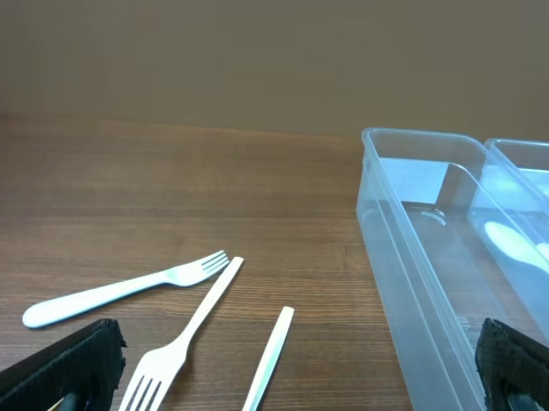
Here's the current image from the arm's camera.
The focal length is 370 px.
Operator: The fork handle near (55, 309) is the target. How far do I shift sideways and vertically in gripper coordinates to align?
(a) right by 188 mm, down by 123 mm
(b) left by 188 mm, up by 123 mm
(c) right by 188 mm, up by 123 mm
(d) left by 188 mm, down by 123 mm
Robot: d
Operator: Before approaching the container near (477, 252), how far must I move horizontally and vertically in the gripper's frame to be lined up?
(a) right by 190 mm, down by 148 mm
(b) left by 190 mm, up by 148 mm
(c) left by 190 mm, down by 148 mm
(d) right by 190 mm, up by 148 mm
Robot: a
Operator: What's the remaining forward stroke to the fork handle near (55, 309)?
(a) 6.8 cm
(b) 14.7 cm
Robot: b
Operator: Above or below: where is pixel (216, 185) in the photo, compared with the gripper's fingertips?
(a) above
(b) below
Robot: a
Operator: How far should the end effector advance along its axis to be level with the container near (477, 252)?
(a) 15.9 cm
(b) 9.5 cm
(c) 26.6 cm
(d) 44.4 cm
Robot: c
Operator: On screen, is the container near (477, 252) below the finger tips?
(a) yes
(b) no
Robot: b
